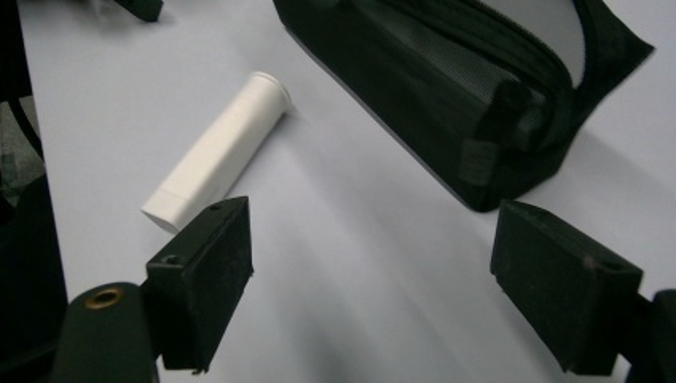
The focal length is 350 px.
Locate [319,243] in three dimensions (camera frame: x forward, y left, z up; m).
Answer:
(0.151, 0.008, -0.023)

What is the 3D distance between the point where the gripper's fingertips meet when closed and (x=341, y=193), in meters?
0.052

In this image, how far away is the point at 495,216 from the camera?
15.1cm

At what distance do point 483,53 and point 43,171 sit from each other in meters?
1.539

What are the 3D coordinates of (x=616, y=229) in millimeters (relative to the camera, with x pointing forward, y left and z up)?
(142, -115, -16)

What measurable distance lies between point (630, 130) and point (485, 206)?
0.093 m

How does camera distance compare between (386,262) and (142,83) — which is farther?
(142,83)

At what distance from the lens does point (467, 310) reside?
13.0cm

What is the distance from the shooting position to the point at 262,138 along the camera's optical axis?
0.179 m

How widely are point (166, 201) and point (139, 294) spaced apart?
0.090 meters

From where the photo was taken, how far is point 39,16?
0.298m

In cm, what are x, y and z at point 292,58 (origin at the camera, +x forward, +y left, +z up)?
(23.0, 3.0, 8.8)

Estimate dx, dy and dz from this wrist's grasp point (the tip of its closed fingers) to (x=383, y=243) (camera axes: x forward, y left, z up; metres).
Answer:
(0.036, -0.011, -0.016)

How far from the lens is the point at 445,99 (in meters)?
0.191

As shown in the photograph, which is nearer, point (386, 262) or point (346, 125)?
point (386, 262)

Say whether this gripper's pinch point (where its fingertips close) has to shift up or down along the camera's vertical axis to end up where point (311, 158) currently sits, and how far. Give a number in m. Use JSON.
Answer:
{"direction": "up", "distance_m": 0.023}

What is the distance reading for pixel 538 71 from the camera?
102mm

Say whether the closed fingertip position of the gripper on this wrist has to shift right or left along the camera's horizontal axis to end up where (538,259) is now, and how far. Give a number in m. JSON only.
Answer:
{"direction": "right", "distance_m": 0.037}

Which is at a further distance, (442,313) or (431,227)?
(431,227)

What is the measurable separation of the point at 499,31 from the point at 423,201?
76 mm

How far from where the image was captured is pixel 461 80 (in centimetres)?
19.9

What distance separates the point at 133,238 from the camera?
160mm

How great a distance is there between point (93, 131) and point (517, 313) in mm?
240

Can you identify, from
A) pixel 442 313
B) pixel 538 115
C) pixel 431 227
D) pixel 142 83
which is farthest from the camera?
pixel 142 83

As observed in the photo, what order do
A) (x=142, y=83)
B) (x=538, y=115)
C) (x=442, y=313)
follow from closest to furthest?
(x=538, y=115) < (x=442, y=313) < (x=142, y=83)

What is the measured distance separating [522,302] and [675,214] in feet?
0.373

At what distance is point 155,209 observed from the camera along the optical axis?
0.466 ft
